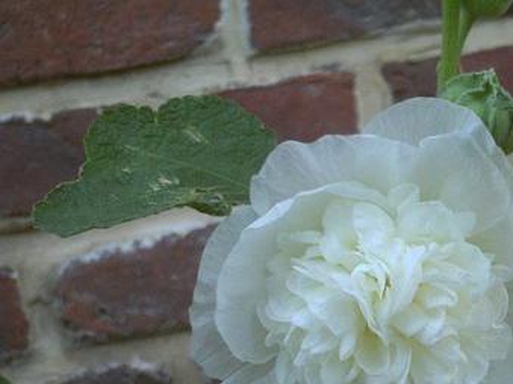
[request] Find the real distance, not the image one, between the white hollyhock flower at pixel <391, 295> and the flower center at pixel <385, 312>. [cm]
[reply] roughly 0.5 centimeters
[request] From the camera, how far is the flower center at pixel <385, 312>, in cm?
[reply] roughly 48.8 centimeters
